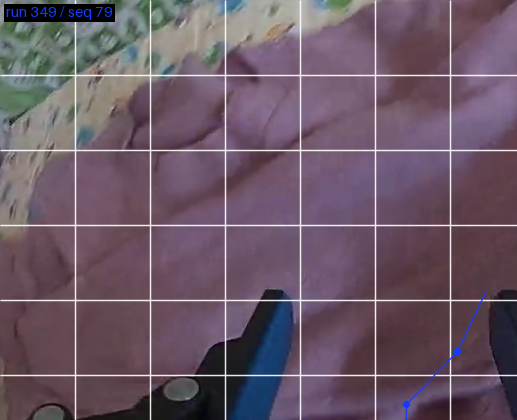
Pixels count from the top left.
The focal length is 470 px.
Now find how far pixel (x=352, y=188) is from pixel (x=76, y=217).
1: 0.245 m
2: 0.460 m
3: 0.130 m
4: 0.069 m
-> 1
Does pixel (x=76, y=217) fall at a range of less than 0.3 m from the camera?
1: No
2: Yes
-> 1
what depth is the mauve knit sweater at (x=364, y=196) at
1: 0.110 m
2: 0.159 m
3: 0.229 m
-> 3
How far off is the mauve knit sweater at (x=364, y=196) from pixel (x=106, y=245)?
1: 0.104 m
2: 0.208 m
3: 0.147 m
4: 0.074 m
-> 2
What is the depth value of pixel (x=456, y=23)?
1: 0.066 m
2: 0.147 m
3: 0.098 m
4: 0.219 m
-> 4
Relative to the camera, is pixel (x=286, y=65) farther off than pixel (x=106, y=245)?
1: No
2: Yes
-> 1
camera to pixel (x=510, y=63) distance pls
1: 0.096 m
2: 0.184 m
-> 2
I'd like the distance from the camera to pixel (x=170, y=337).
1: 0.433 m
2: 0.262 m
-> 2
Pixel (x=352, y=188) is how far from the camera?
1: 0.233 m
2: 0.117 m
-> 1
